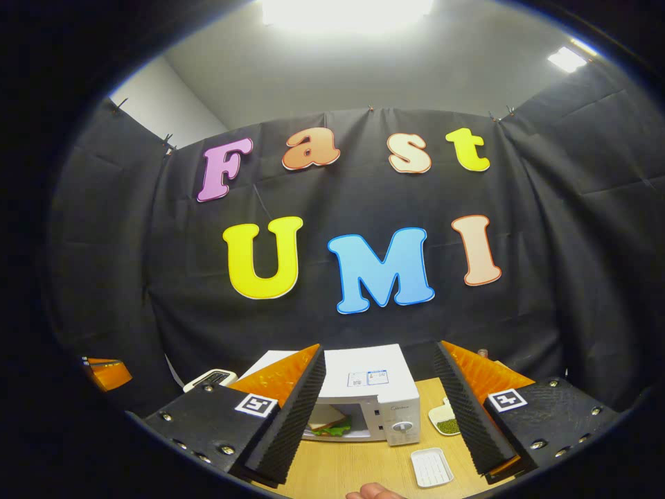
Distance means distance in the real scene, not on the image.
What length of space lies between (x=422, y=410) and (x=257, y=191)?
1.003 metres

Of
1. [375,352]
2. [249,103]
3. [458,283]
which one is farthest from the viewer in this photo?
[249,103]

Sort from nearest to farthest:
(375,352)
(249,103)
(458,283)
(375,352) < (458,283) < (249,103)

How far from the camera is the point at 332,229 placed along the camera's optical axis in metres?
0.772

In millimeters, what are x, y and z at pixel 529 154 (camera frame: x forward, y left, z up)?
(619, -867, 521)

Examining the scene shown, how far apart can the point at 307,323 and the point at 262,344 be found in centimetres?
20.3

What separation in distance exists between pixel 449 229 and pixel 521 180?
48.1 centimetres

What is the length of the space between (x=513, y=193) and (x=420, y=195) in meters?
0.457

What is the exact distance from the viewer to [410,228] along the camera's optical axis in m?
0.753

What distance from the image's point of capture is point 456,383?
0.083 m

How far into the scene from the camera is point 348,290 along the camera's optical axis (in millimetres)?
750

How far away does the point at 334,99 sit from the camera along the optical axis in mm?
1645

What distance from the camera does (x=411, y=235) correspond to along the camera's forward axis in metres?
0.751

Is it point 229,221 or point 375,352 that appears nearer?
point 375,352

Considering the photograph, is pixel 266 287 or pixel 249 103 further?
pixel 249 103

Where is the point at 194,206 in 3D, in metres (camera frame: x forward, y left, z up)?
(0.786, 0.588, 0.202)

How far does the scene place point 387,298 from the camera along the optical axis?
738 millimetres

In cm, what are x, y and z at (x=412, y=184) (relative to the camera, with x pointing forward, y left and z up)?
(77.1, -29.5, 28.3)

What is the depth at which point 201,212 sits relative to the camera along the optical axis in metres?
0.780

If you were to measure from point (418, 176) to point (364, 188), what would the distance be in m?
0.224

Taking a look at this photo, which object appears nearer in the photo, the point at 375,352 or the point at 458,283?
the point at 375,352

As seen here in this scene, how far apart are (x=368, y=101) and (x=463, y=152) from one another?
56.70 inches

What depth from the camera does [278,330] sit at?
0.727 meters
